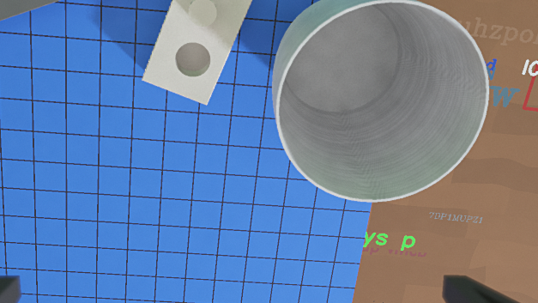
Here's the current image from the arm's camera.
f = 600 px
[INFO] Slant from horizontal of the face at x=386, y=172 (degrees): 86
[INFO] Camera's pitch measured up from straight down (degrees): 24
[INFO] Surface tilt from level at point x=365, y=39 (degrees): 0
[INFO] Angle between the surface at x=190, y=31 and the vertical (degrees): 90
